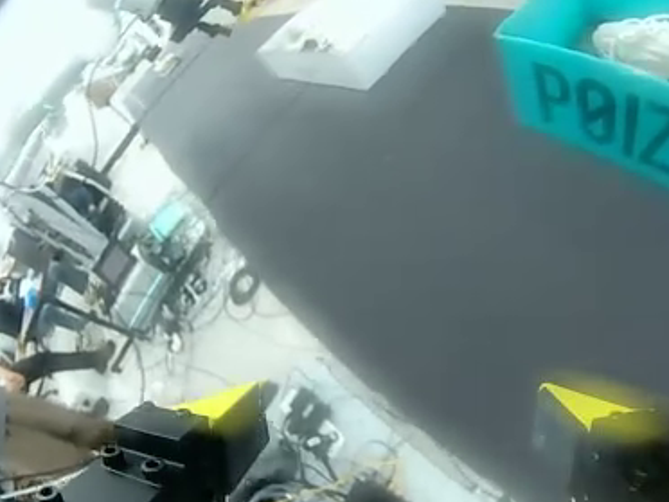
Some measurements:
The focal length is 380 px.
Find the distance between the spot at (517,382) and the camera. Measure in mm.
345

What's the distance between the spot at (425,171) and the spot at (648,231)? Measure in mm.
318

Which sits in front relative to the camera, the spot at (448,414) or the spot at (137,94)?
spot at (448,414)

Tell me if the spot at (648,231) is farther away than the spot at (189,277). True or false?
False.

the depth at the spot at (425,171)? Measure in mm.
531

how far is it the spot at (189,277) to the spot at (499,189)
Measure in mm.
1934

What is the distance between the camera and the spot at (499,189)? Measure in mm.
452

